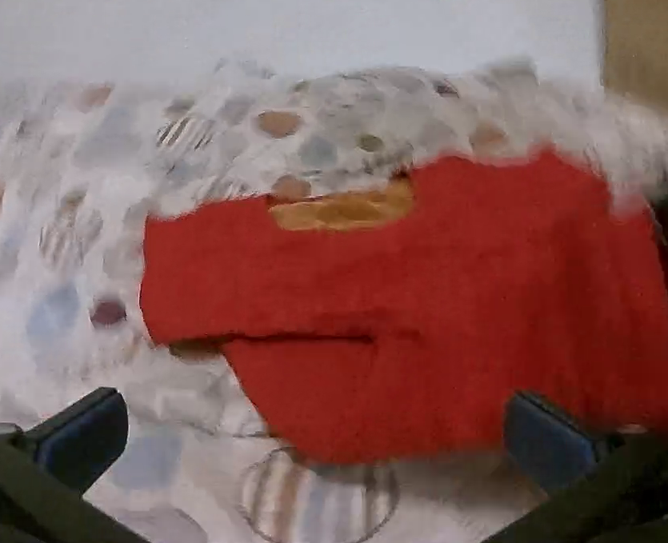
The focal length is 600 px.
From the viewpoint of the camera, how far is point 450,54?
1.668 meters

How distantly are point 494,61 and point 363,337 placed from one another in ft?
4.993

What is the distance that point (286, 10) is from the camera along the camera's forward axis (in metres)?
1.563

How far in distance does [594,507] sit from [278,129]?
29.06 inches

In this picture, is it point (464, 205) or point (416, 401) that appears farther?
point (464, 205)

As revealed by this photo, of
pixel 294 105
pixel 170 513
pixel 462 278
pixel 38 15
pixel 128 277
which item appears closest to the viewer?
pixel 170 513

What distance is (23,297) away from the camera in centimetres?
52.6

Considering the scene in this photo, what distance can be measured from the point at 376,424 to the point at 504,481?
0.080 metres

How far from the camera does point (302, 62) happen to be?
162.4 cm

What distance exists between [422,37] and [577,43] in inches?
20.79

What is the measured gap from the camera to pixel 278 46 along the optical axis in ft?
5.244

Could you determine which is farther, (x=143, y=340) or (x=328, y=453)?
(x=143, y=340)

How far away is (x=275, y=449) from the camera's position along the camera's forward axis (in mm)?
349

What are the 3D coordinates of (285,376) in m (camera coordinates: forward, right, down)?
(0.376, -0.031, 0.067)

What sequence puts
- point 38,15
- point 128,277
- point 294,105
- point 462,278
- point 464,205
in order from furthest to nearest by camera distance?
point 38,15 → point 294,105 → point 464,205 → point 128,277 → point 462,278

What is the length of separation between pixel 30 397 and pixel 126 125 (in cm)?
48.8

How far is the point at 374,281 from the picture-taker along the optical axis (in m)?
0.475

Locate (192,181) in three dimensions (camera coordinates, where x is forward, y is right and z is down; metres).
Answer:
(0.685, -0.168, -0.106)

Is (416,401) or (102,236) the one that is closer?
(416,401)

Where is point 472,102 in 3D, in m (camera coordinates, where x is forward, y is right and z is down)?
(0.885, 0.218, -0.262)

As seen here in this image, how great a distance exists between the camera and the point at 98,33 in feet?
4.943

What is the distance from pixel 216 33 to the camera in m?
1.559

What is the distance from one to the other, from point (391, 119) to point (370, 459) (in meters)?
0.615
